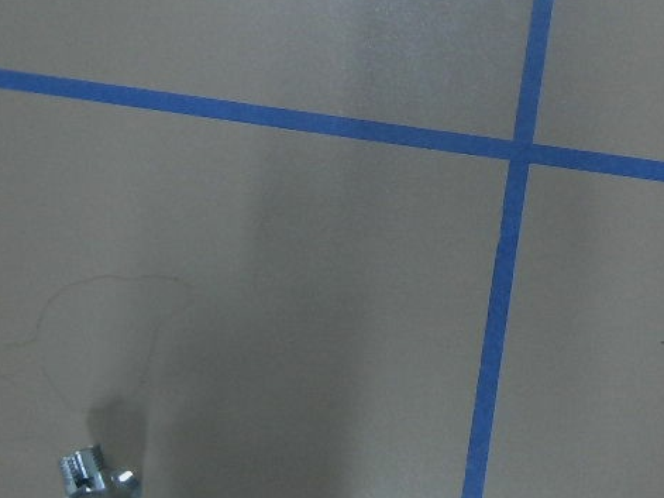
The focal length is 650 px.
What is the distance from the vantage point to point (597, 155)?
32.3cm

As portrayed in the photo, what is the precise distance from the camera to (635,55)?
0.33 meters

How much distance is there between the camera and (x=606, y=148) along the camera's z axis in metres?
0.32

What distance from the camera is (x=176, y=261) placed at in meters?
0.34

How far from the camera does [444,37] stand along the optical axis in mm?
332

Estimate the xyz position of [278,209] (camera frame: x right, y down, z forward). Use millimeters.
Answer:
(-27, -20, 333)

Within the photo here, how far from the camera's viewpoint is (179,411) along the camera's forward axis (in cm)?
33.0

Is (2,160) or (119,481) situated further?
(2,160)

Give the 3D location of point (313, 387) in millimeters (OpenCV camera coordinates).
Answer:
(-9, 69, 326)

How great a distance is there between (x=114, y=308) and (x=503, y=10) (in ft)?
0.82

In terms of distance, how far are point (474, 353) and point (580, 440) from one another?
0.07m

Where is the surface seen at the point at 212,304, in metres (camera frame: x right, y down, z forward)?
(-0.061, 0.028, 0.332)

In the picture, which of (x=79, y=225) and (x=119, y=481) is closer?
(x=119, y=481)

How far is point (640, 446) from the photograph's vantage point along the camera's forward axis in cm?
31.4

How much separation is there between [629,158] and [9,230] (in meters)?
0.32

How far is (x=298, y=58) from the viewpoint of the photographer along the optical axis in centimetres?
33.7

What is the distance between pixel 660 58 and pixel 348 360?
220mm

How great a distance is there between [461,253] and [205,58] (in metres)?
0.17

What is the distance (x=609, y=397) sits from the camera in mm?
317

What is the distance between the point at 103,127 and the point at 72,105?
21 mm
